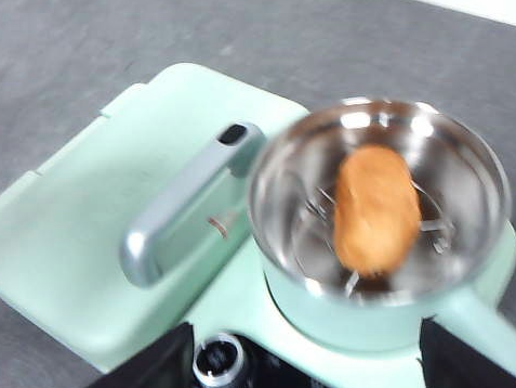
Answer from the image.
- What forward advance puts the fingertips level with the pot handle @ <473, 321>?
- 12.4 cm
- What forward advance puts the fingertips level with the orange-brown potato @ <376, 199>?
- 17.4 cm
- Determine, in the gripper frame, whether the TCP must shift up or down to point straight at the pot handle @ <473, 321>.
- down
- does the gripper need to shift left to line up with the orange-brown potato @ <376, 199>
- no
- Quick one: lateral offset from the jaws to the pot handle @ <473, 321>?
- 9.1 cm to the right
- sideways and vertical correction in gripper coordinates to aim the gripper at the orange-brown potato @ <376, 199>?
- 4.3 cm to the right, then 2.3 cm down
